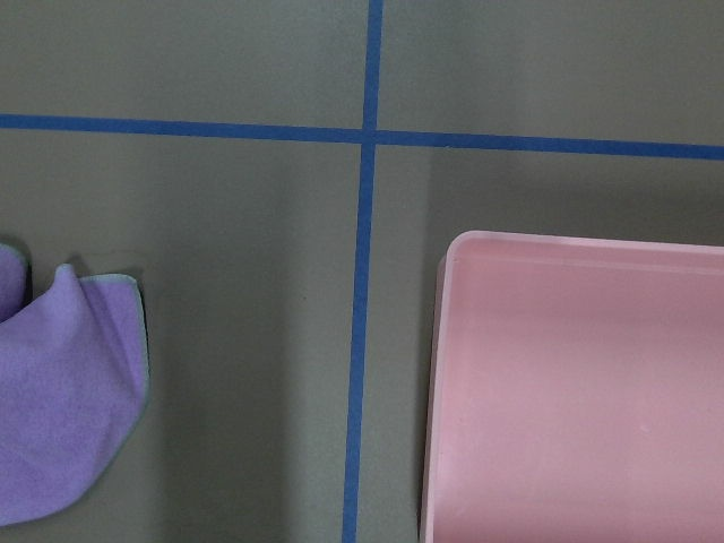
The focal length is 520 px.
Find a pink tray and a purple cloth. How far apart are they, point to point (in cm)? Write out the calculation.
Pink tray: pixel (577, 419), depth ~ 36.9 cm
Purple cloth: pixel (74, 359), depth ~ 33.2 cm
Difference across the image ~ 33.8 cm
Depth difference = 36.9 - 33.2 = 3.7 cm
Distance = sqrt(difference across the image**2 + depth difference**2) = sqrt(33.8**2 + 3.7**2) = 34.0 cm
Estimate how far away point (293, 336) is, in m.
0.374
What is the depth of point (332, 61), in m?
0.371
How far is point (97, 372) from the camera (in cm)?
34.5
